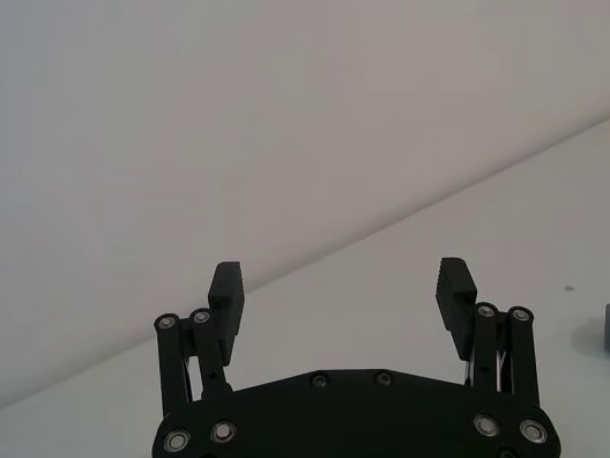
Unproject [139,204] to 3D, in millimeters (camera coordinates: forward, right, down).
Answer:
(365, -131, -20)

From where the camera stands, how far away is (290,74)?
38.1cm

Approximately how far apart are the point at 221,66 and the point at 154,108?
2.38 inches

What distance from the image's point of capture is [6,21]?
288mm

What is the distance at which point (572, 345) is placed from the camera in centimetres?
27.2

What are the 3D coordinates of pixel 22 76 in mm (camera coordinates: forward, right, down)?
(302, -184, -99)

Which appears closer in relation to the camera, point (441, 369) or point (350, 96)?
point (441, 369)

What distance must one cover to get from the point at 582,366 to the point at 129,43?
36.0cm

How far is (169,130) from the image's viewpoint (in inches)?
13.98

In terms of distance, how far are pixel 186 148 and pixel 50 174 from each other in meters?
0.098

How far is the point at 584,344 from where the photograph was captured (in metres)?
0.271

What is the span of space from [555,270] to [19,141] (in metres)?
0.393

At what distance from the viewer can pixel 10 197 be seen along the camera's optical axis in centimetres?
32.5

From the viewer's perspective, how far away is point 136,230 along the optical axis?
0.372m

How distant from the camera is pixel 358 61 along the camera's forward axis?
0.402 m

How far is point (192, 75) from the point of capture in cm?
34.8

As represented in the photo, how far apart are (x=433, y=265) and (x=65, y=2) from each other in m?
0.321

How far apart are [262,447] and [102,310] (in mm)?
333

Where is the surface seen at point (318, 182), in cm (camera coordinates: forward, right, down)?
(43.1, 1.3, -4.4)

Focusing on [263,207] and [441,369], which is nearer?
[441,369]

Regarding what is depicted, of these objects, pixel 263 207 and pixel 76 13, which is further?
pixel 263 207
